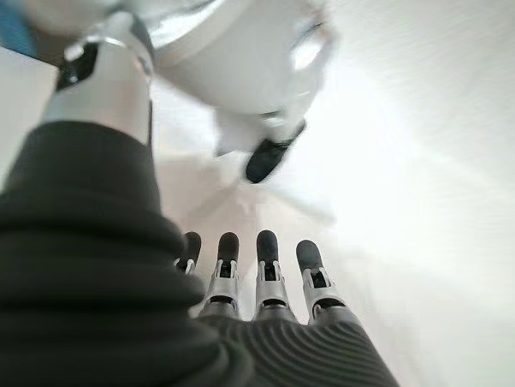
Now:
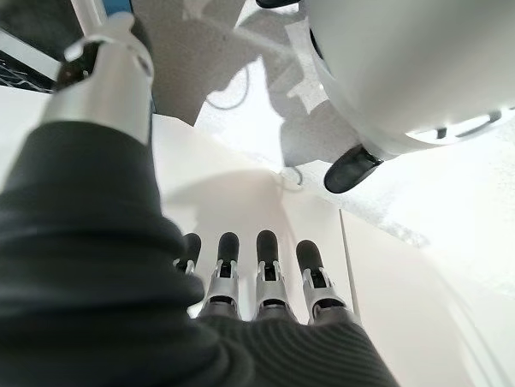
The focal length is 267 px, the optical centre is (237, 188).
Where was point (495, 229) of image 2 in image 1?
[376, 205]
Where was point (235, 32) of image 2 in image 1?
out of view
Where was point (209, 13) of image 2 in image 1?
out of view
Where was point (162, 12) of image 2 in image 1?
out of view
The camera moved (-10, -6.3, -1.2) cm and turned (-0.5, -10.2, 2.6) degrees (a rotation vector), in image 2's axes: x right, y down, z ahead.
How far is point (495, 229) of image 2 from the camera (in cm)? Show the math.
In image 1: (376, 205)
Lens distortion: too large to triangulate
Depth by eye ~ 54.1 cm
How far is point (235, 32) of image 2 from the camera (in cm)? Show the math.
In image 1: out of view, so can't triangulate
Depth by eye ~ 58.2 cm
